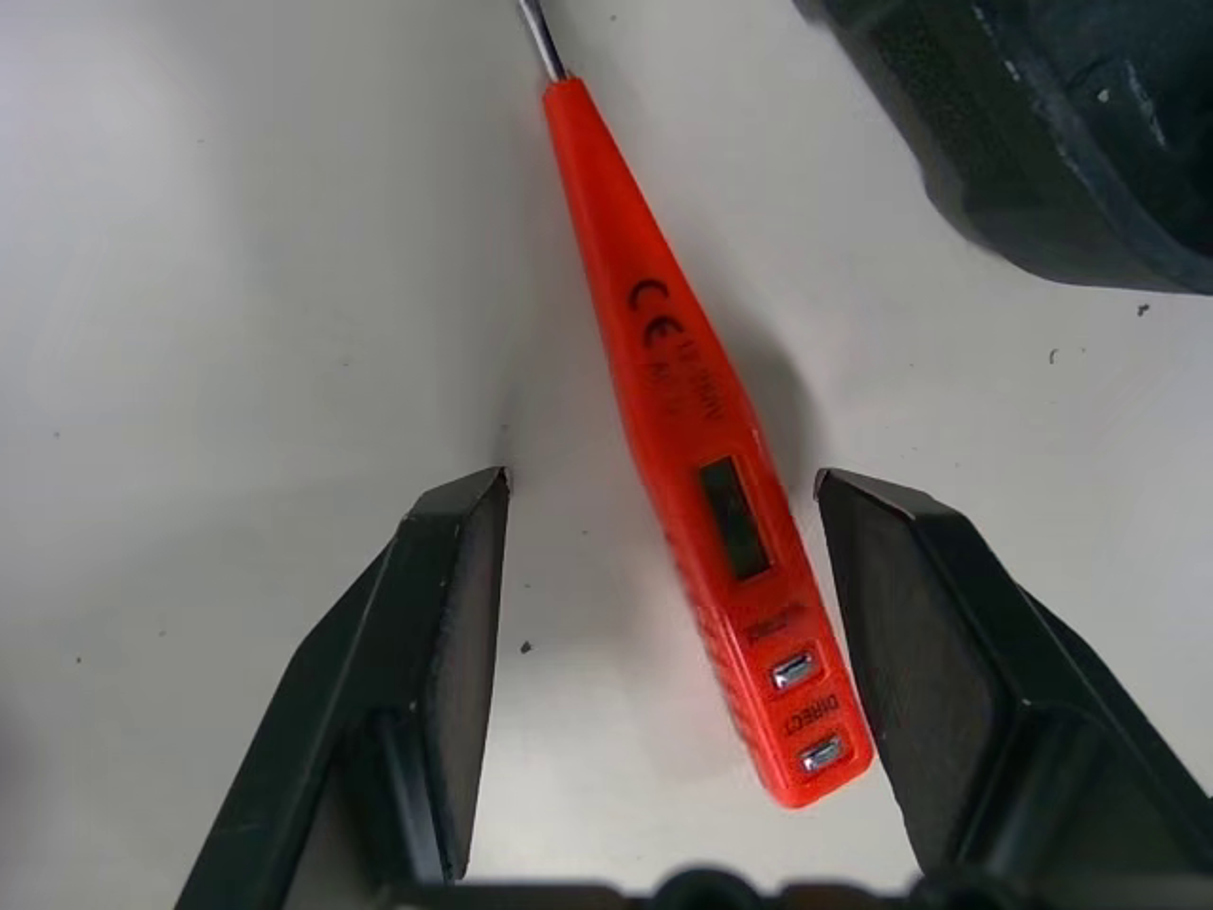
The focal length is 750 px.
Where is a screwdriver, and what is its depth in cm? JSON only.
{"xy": [702, 455], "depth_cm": 9.4}
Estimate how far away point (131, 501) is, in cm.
8.8
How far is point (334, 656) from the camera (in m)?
0.067
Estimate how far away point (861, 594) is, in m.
0.094
